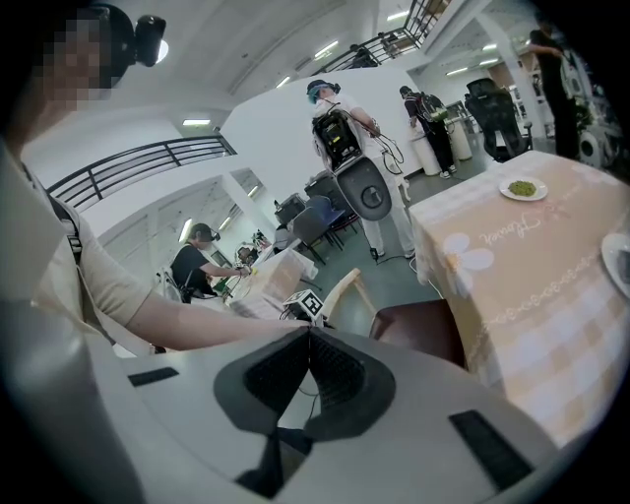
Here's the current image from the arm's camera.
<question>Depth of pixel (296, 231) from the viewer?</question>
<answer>177 centimetres.</answer>
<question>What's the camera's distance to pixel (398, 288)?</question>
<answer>107 centimetres.</answer>
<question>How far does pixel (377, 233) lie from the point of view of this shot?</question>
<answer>139 centimetres.</answer>
